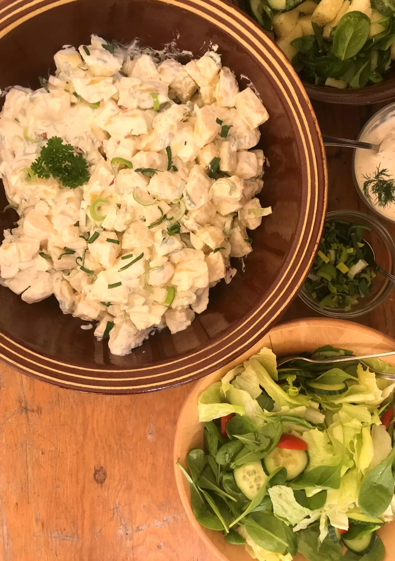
Query: Ignore everything else; how wide is the parsley sprig seen at column 61, row 163?
[a] 21.4 centimetres
[b] 10.1 centimetres
[c] 4.8 centimetres
Result: [c] 4.8 centimetres
Query: distance camera the cucumber slice seen at column 287, row 461
[a] 39.0 centimetres
[b] 61.3 centimetres
Result: [b] 61.3 centimetres
Query: Distance of the metal serving spoon seen at column 349, row 143 from the lens?
[a] 58.7 centimetres
[b] 122.0 centimetres
Result: [a] 58.7 centimetres
